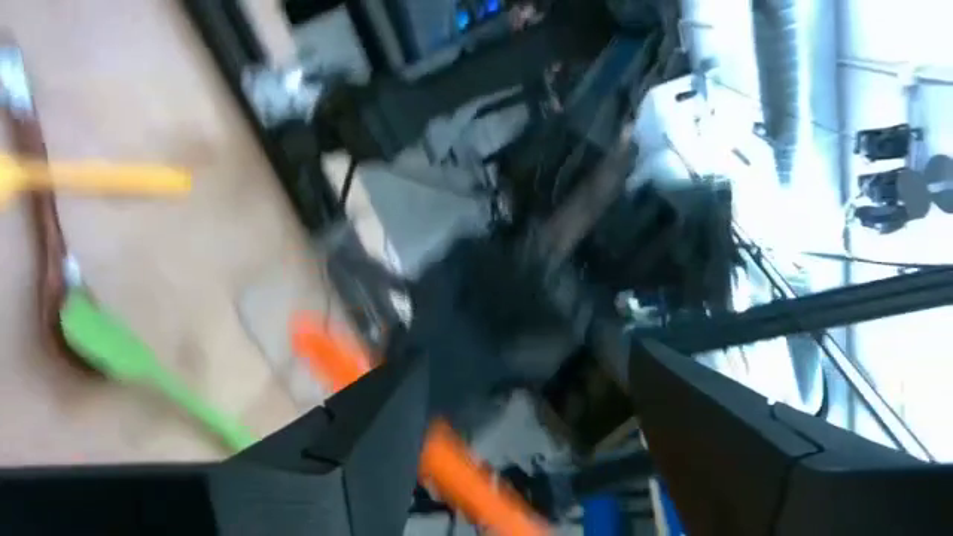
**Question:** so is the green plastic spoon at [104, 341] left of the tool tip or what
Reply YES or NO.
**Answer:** YES

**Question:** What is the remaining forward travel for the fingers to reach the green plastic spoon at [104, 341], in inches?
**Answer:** It's 6.7 inches.

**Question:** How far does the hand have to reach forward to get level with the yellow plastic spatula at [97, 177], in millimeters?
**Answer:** Close to 243 millimeters.

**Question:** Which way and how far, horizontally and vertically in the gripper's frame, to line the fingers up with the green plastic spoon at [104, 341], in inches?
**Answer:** To center the green plastic spoon at [104, 341] on the tool axis, the gripper moves 9.8 inches to the left and 3.5 inches down.

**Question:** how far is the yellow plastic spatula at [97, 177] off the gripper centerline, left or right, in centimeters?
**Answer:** Roughly 28.2 centimeters to the left for the yellow plastic spatula at [97, 177].

